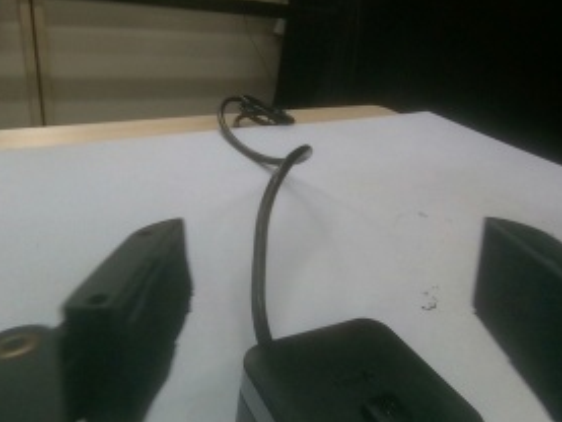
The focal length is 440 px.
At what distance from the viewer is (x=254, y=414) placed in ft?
0.44

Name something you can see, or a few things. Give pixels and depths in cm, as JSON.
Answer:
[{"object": "cube", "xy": [362, 392], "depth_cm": 13.2}]

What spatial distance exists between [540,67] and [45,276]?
38.25 inches

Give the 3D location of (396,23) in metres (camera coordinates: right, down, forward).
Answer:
(0.309, -0.500, 1.174)

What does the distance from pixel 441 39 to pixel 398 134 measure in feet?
2.03

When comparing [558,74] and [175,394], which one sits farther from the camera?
[558,74]

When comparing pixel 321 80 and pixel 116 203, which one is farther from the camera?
pixel 321 80

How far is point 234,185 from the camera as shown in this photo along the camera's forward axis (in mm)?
376

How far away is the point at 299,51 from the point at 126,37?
0.58 metres

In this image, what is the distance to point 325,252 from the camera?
309mm

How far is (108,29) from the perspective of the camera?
1.42 metres

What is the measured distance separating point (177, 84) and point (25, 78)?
506 millimetres

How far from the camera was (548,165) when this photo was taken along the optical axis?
1.906 feet

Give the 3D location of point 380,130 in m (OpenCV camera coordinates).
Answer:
(0.134, -0.108, 0.591)

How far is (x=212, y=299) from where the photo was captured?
0.25 meters

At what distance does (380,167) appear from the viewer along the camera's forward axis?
0.47 meters

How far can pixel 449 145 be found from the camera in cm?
58.6

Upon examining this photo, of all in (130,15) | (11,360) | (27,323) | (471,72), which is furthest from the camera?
(130,15)
